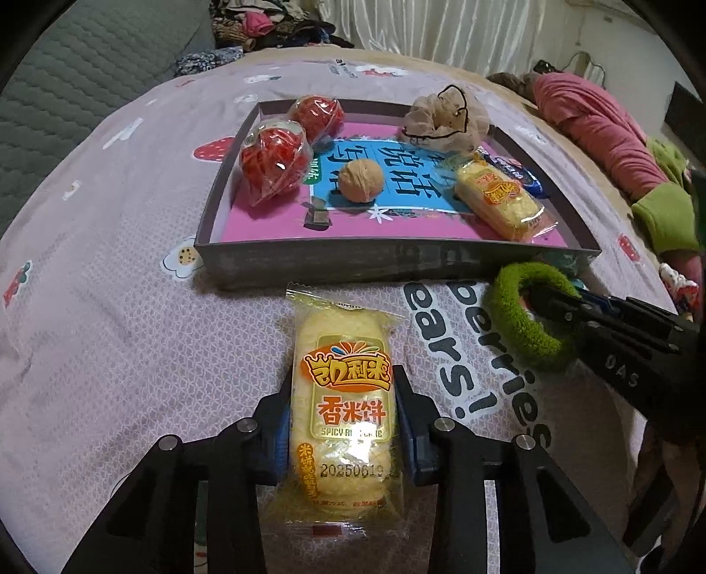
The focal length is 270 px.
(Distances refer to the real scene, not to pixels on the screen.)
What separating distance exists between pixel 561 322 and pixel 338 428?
0.149 m

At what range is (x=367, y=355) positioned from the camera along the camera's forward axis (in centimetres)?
10.1

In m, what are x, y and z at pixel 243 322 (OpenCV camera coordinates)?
(-0.054, 0.011, 0.134)

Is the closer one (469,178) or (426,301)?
(426,301)

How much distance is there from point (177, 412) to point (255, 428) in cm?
5.6

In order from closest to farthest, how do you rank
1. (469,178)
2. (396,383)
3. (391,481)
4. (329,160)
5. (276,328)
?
1. (391,481)
2. (396,383)
3. (276,328)
4. (469,178)
5. (329,160)

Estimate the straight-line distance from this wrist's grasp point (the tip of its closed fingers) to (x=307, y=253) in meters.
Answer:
0.062

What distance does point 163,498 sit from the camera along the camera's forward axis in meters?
0.041

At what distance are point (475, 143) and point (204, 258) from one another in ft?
0.879

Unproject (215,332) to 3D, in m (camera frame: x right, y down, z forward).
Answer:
(-0.068, 0.015, 0.127)

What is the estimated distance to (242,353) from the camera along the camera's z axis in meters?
0.124

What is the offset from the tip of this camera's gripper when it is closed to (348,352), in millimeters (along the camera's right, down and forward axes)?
(0, -16, -29)

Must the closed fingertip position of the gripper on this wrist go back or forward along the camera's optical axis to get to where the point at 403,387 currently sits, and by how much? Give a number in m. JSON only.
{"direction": "back", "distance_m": 0.033}

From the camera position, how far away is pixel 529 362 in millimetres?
124

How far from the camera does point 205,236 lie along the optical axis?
13.2 cm

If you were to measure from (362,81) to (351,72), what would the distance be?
4.03 inches

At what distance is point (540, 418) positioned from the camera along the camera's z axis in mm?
109

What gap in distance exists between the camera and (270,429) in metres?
0.077

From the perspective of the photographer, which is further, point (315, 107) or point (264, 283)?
point (315, 107)

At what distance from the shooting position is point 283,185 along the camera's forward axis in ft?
0.533

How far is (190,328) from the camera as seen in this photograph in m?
0.125

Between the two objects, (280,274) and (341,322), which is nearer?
(341,322)

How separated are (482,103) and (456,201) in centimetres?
45.8

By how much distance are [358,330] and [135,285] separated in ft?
0.456

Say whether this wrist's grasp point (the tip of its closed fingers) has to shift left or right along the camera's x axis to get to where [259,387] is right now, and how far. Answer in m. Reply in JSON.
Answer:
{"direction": "left", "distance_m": 0.040}

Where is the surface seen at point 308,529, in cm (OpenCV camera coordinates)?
(-1.4, 7.9, 7.0)

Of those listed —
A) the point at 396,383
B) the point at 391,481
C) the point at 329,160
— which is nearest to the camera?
the point at 391,481
